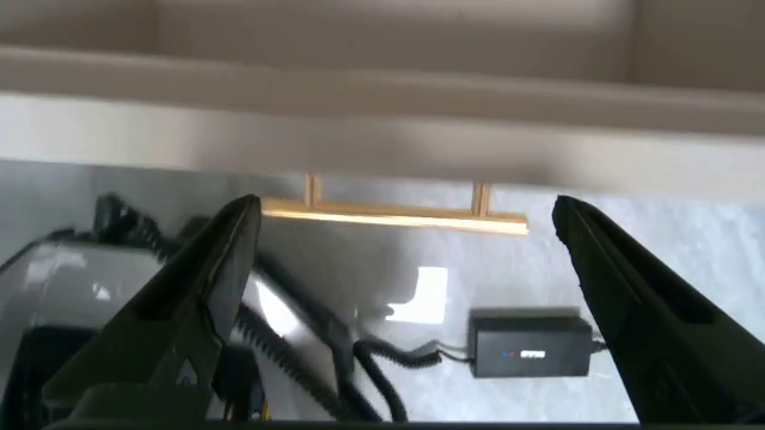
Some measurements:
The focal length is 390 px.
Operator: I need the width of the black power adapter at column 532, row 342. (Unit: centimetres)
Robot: 10.8 cm
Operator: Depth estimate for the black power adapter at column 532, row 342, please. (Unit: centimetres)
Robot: 70.5 cm
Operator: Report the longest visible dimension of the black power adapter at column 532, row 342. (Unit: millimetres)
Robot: 226 mm
